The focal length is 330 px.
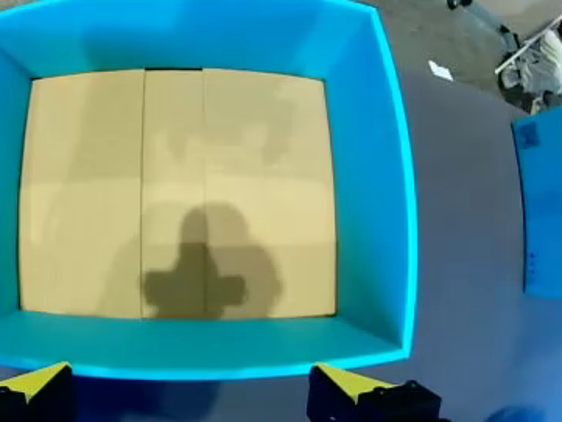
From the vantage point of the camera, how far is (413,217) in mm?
243

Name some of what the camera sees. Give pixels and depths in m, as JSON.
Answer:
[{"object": "box", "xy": [164, 349], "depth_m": 0.221}]

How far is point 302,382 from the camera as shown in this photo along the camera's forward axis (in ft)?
1.14

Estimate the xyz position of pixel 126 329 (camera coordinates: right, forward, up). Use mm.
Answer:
(-137, 262, -108)

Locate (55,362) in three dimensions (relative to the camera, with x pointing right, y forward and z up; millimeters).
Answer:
(-146, 165, -101)

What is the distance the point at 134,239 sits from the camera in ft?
1.02

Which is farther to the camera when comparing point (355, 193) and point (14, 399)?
point (355, 193)

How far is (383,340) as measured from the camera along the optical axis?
25.8cm

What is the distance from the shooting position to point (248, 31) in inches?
11.33

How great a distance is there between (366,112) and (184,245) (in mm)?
223

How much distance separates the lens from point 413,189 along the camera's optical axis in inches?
9.69

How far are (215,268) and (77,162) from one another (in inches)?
7.46

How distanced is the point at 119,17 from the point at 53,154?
16.8cm

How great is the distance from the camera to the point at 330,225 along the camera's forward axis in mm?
370

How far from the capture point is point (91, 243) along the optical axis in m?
0.30

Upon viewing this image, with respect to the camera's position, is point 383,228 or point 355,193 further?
point 355,193

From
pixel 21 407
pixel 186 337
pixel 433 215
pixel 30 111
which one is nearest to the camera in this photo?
pixel 21 407

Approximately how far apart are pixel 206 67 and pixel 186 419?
0.41m
